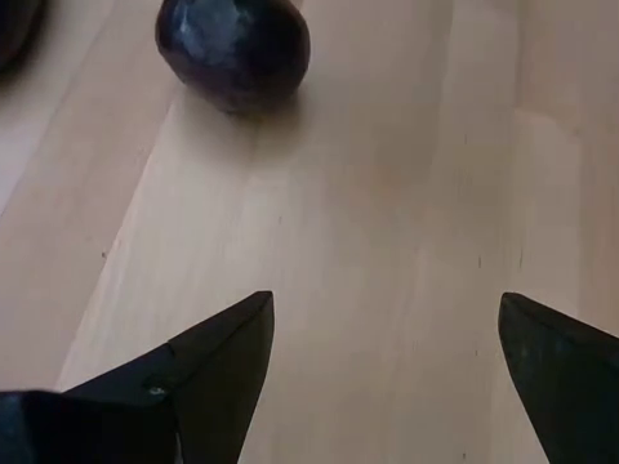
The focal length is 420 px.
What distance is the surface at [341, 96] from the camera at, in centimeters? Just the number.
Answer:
23.4
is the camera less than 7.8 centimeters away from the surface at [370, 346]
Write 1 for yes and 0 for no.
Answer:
0
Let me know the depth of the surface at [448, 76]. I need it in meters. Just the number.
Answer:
0.247
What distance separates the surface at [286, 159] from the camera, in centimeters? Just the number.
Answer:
21.8
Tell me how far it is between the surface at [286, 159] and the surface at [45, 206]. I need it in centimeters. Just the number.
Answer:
11.1
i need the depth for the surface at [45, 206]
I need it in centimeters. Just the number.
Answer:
19.9
